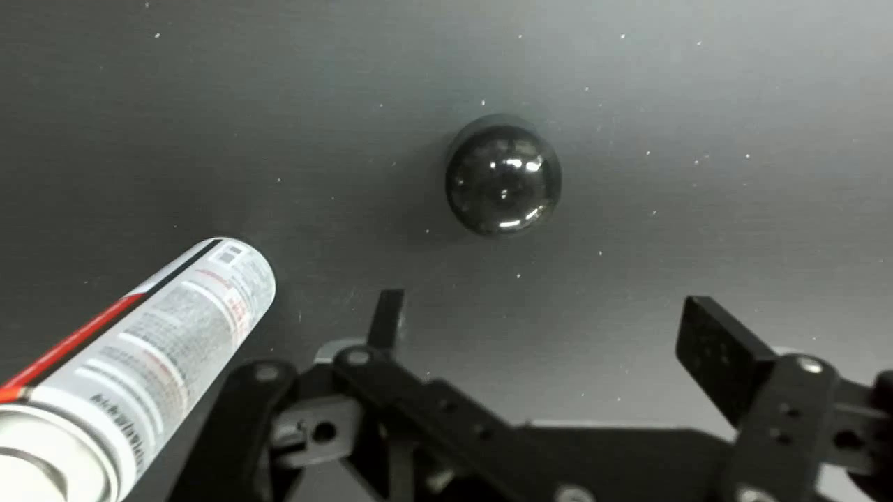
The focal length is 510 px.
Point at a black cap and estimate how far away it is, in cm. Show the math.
Location: (504, 180)
Edges: (445, 176), (561, 176)
Size in pixels = 561 - 445 = 116 px
Real size ≈ 5.1 cm
Depth = focal length · real size / size in pixels = 510 · 5.1 / 116 = 22.4 cm
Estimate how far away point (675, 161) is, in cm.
26.2
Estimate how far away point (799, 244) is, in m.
0.278
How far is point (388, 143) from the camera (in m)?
0.261
